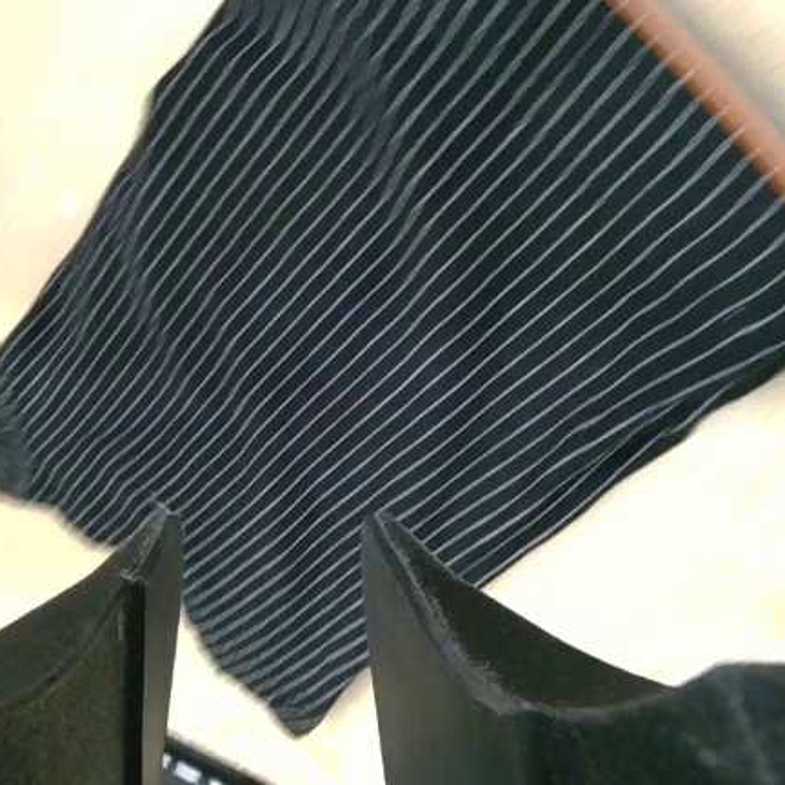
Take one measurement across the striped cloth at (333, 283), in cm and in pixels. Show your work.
Real span: about 16.9 cm
Endpoints: (153, 103), (569, 519)
Apparent span = sqrt((569 - 153)^2 + (519 - 103)^2) = 588 px
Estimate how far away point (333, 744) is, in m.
0.306
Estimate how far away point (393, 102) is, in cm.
19.6
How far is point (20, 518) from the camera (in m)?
0.358
